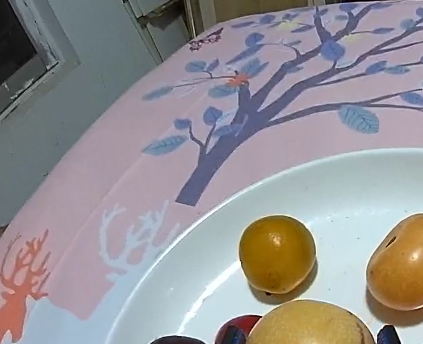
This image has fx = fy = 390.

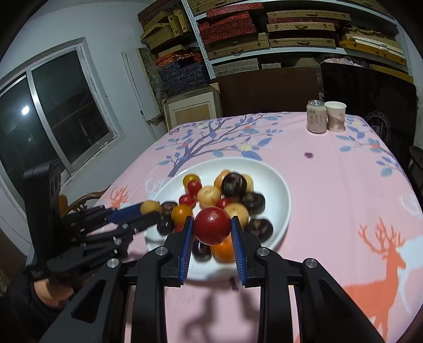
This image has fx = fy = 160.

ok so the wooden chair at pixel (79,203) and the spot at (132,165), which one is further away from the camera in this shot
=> wooden chair at pixel (79,203)
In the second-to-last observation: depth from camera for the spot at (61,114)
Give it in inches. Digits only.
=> 50.7
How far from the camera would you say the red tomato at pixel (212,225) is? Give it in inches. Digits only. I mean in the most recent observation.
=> 4.3
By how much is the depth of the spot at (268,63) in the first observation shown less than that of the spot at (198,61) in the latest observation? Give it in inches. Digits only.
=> 34.3
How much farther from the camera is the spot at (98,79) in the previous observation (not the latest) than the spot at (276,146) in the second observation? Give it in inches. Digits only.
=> 38.1
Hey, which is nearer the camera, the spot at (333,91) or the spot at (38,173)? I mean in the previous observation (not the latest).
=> spot at (333,91)
